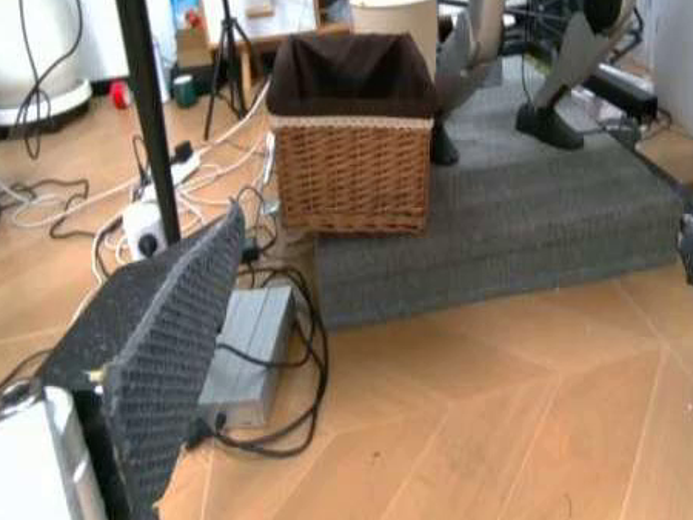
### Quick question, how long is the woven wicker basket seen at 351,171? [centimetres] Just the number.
28.9

